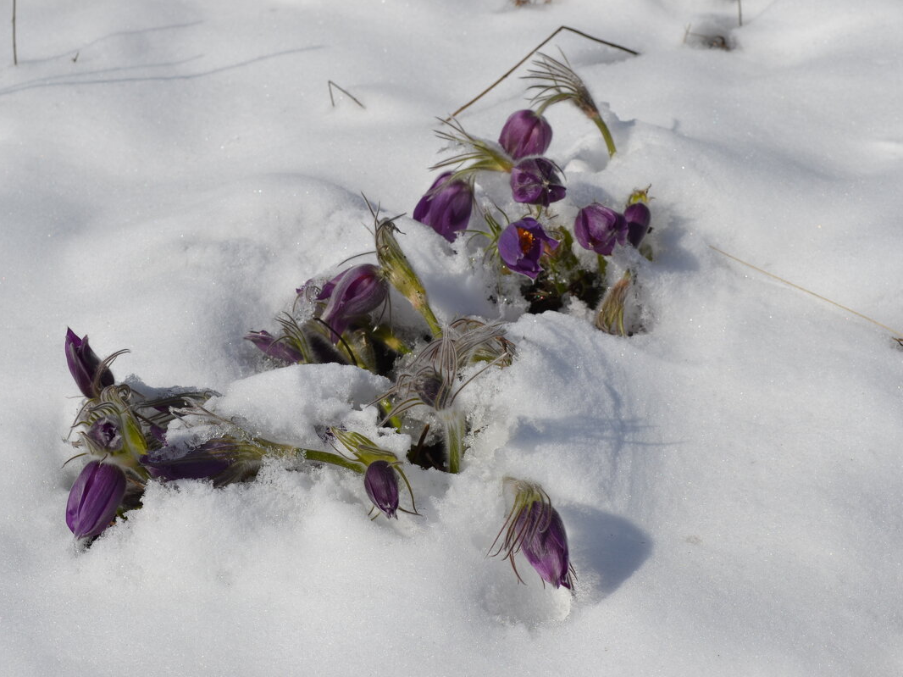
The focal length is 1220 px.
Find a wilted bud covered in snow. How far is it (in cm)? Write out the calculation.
Position in the image: (535, 534)
Edge pixels: (508, 477), (558, 586)
Size in the image = √((558 − 508)² + (586 − 477)²) = 120 px
True size ≈ 4.8 cm
Distance = focal length × true size ÷ size in the image = 1220 × 4.8 ÷ 120 = 48.8 cm
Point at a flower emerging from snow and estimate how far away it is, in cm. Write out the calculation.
Position in the image: (207, 461)
Edge pixels: (141, 463), (263, 454)
Size in the image = √((263 − 141)² + (463 − 454)²) = 122 px
True size ≈ 5.1 cm
Distance = focal length × true size ÷ size in the image = 1220 × 5.1 ÷ 122 = 51.0 cm
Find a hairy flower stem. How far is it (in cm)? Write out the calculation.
Position in the image: (454, 438)
Edge pixels: (452, 411), (456, 474)
Size in the image = √((456 − 452)² + (474 − 411)²) = 63 px
True size ≈ 2.7 cm
Distance = focal length × true size ÷ size in the image = 1220 × 2.7 ÷ 63 = 52.3 cm
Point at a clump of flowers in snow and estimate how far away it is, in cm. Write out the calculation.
Position in the image: (394, 346)
Edge pixels: (73, 529), (645, 188)
Size in the image = √((645 − 73)² + (529 − 188)²) = 666 px
True size ≈ 30.7 cm
Distance = focal length × true size ÷ size in the image = 1220 × 30.7 ÷ 666 = 56.2 cm
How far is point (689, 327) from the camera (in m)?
0.60
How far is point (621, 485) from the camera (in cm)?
52.0
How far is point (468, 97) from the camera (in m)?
0.77
